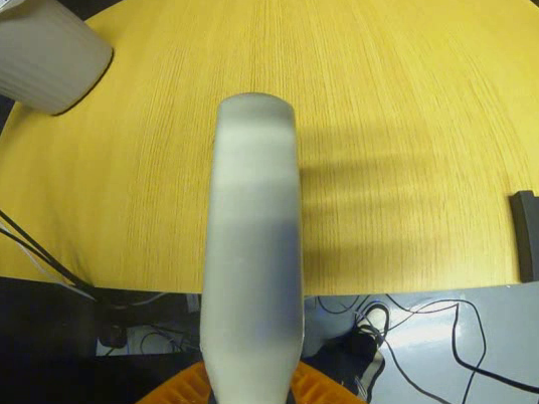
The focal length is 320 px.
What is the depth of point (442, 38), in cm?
22.0
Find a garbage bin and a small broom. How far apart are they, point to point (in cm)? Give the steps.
Garbage bin: pixel (29, 56), depth ≈ 31.3 cm
Small broom: pixel (250, 252), depth ≈ 9.9 cm
Difference across the image ≈ 43.1 cm
Depth difference = 31.3 - 9.9 = 21.4 cm
Total distance = √(difference across the image² + depth difference²) = √(43.1² + 21.4²) = 48.1 cm
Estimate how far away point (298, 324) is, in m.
0.098
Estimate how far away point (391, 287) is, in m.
0.209
